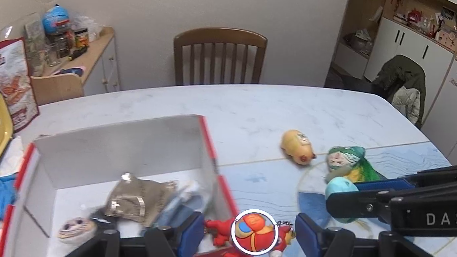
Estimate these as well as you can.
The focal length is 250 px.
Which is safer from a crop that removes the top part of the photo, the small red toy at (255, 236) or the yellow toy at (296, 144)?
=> the small red toy
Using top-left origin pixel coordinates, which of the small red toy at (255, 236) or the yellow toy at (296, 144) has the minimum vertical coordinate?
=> the yellow toy
